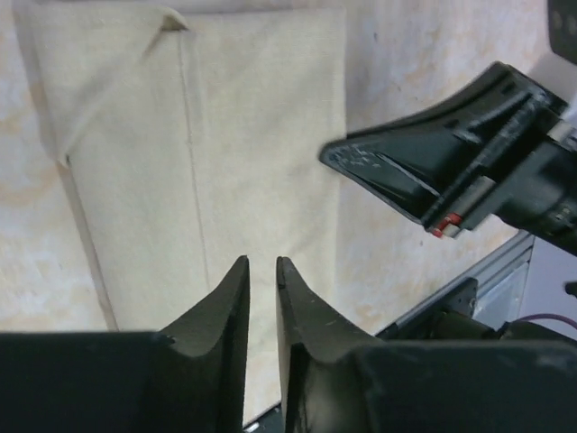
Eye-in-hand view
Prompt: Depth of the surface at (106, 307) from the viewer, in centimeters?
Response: About 22.4 cm.

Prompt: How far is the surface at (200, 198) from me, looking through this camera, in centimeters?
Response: Roughly 24.5 cm from the viewpoint.

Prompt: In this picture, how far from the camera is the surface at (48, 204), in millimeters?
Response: It's roughly 189 mm from the lens.

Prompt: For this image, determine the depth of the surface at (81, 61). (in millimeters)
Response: That's 182 mm.

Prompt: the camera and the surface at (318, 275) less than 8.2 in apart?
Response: Nope

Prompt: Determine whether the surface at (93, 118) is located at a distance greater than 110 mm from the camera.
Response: Yep

